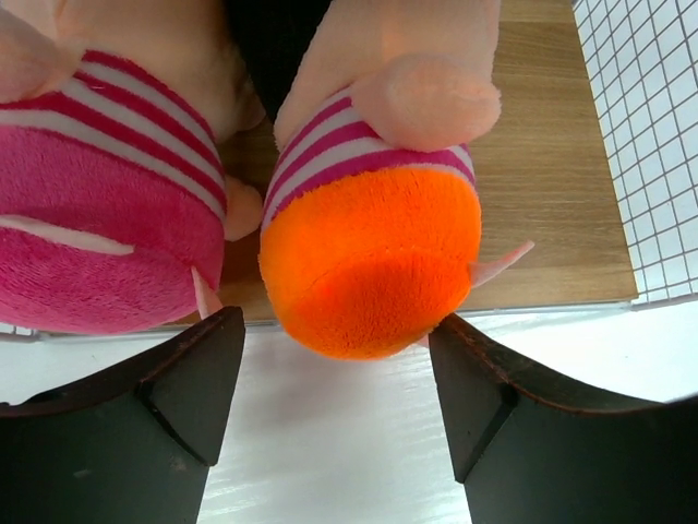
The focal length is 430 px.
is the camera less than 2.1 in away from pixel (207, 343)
No
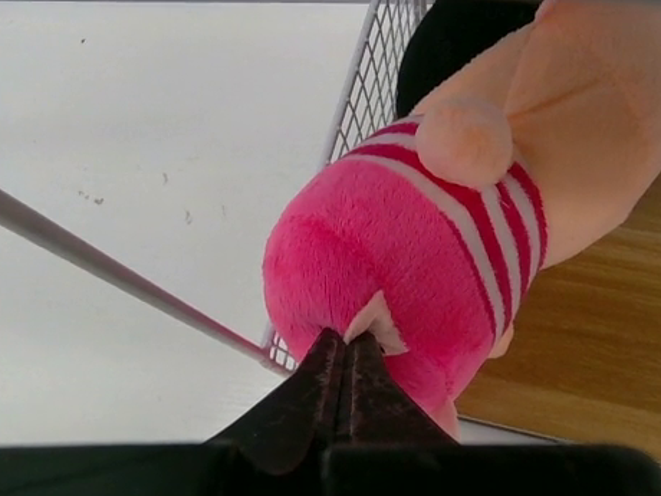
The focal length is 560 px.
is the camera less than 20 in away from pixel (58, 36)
Yes
